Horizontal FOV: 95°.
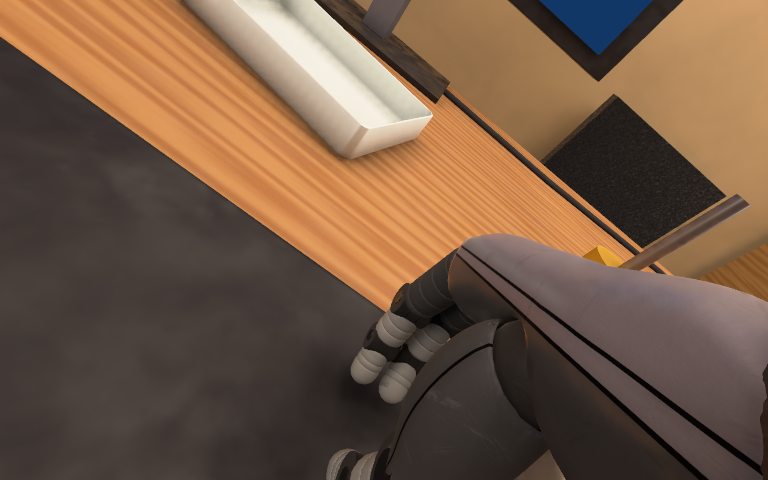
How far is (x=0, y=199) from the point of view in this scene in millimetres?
149

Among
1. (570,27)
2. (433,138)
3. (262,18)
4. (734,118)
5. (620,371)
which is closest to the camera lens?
(620,371)

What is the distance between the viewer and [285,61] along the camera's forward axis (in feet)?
1.139

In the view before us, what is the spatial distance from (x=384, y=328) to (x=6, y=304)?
14.4 centimetres

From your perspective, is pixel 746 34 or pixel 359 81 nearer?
pixel 359 81

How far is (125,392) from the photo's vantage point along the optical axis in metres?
0.132

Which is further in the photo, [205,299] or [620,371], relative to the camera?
[205,299]

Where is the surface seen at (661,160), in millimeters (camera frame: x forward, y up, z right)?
(1273, 287, 1003)

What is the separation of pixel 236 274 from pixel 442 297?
11.5cm

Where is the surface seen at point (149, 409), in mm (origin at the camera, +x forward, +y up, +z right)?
(133, -64, -89)

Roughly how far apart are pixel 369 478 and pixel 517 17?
1.534 m

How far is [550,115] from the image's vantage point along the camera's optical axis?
140.5 centimetres

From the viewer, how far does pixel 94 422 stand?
122mm

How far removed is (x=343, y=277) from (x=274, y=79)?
232 mm

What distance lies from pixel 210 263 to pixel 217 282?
0.039 feet

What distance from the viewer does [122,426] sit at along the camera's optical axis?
126 millimetres

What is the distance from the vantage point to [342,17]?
2.229 ft

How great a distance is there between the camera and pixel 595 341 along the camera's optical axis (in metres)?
0.055

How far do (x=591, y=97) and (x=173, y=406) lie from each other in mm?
1602

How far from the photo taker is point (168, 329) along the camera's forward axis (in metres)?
0.154

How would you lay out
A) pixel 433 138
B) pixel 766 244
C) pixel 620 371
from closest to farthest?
pixel 620 371 → pixel 433 138 → pixel 766 244

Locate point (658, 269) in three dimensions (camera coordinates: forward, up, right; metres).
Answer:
(0.904, -0.076, 0.704)

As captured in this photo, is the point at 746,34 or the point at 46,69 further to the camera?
the point at 746,34
